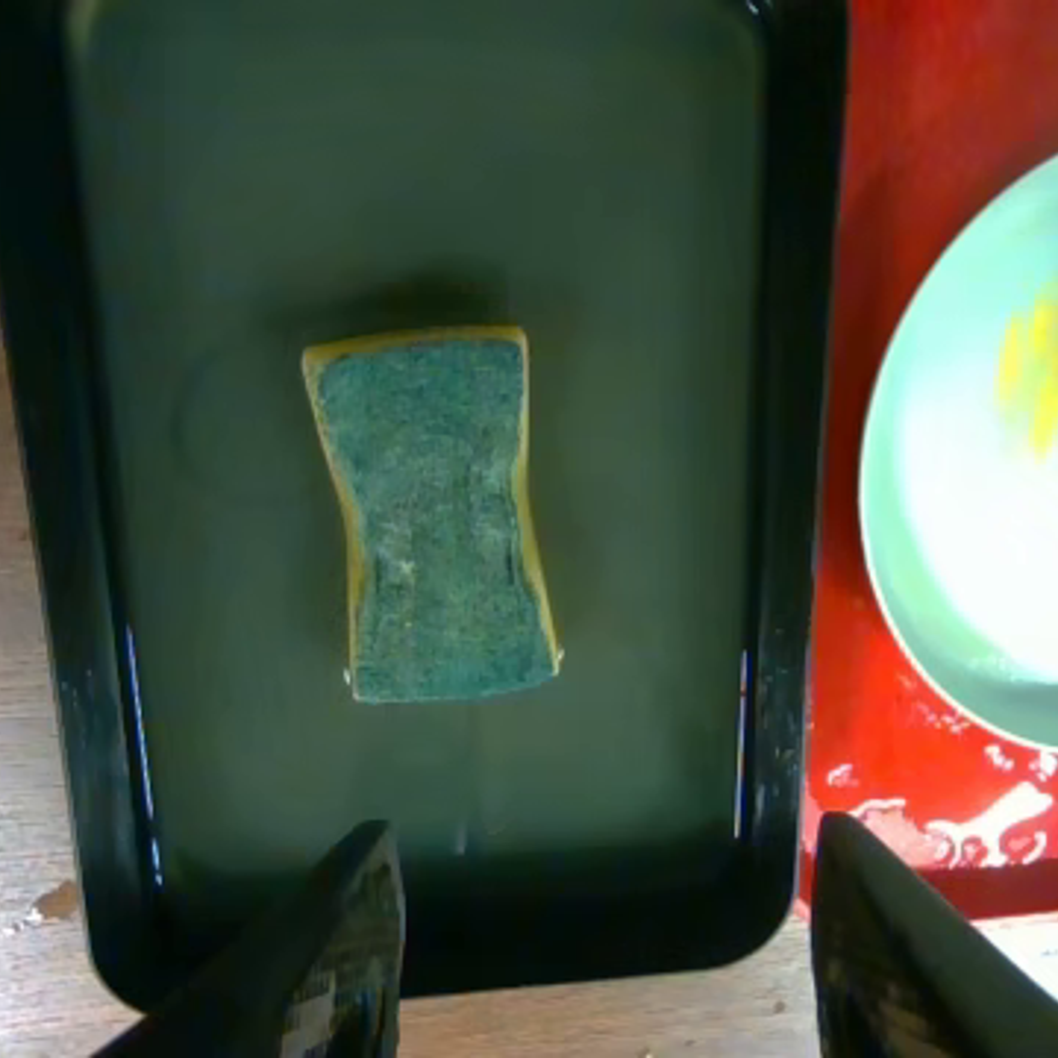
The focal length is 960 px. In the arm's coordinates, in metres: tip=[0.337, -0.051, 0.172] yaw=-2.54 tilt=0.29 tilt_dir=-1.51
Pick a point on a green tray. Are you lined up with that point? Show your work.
Green tray: at (113, 589)
Where the gripper would land: (518, 535)
Gap right in the picture ≈ -0.106 m
Gap up in the picture ≈ -0.015 m
Picture right, in the arm's axes = (cos(yaw), sin(yaw)) = (cos(-2.54), sin(-2.54)) = (-0.824, -0.566)
Picture up, in the arm's axes = (-sin(yaw), cos(yaw)) = (0.566, -0.824)
Move = gap right × picture right + gap up × picture up = -0.106 × (-0.824, -0.566) + (-0.015) × (0.566, -0.824) = (0.079, 0.072) m
New position = tip + move = (0.337, -0.051) + (0.079, 0.072) = (0.416, 0.021) m
Distance to move = √(0.079² + 0.072²) = 0.107 m
Lined up (within 0.02 m)? 0.107 ≥ 0.02, so no
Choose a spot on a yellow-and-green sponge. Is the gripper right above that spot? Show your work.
Yellow-and-green sponge: at (430, 515)
Where the gripper would land: (518, 535)
Gap right in the picture ≈ -0.022 m
Gap up in the picture ≈ 0.007 m
Picture right, in the arm's axes = (cos(yaw), sin(yaw)) = (cos(-2.54), sin(-2.54)) = (-0.824, -0.566)
Picture up, in the arm's axes = (-sin(yaw), cos(yaw)) = (0.566, -0.824)
Move = gap right × picture right + gap up × picture up = -0.022 × (-0.824, -0.566) + 0.007 × (0.566, -0.824) = (0.022, 0.007) m
New position = tip + move = (0.337, -0.051) + (0.022, 0.007) = (0.359, -0.044) m
Distance to move = √(0.022² + 0.007²) = 0.023 m
Lined up (within 0.02 m)? 0.023 ≥ 0.02, so no
